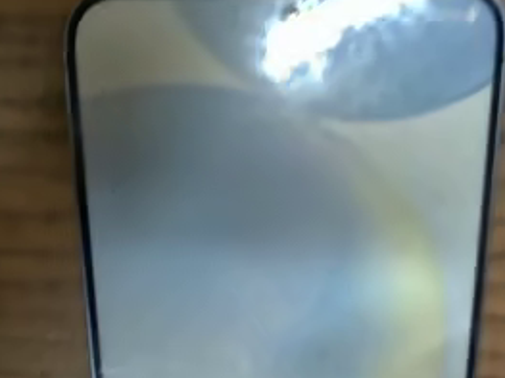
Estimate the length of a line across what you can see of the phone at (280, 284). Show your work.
Real size ~ 8.0 cm
Opposite edges: (85, 284), (480, 284)
Apparent size = 480 - 85 = 395 px
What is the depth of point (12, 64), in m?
0.109
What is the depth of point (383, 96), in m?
0.111
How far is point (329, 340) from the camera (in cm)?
12.2
